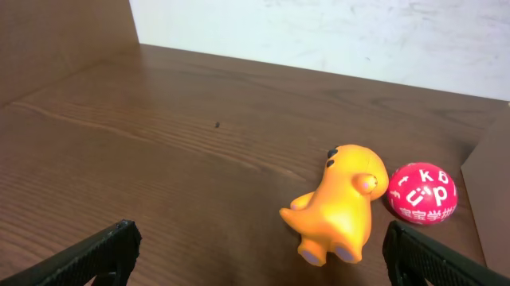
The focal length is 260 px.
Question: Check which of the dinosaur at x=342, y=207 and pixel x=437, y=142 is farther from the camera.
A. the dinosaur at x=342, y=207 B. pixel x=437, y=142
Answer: B. pixel x=437, y=142

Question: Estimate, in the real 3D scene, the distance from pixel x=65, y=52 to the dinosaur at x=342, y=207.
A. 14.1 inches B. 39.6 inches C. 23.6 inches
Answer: C. 23.6 inches

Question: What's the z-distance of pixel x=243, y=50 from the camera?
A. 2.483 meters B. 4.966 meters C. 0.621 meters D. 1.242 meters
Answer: C. 0.621 meters

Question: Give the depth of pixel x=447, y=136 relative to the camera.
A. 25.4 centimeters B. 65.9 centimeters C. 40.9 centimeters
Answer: C. 40.9 centimeters

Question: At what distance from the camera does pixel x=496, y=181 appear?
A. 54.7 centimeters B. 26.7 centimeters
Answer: B. 26.7 centimeters

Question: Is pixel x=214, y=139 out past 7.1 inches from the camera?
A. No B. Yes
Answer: B. Yes

